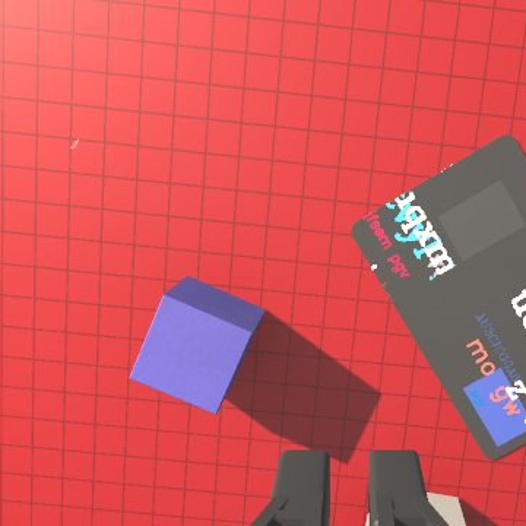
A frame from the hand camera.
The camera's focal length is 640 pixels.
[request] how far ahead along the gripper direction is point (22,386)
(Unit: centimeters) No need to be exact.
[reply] 7 cm
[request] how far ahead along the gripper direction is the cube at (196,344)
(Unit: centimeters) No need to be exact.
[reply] 5 cm
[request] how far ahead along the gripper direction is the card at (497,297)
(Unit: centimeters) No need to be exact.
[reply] 7 cm
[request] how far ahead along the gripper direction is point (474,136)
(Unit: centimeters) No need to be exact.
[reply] 7 cm
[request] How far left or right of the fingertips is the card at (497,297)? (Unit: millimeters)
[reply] right 44 mm
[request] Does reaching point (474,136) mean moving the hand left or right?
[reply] right
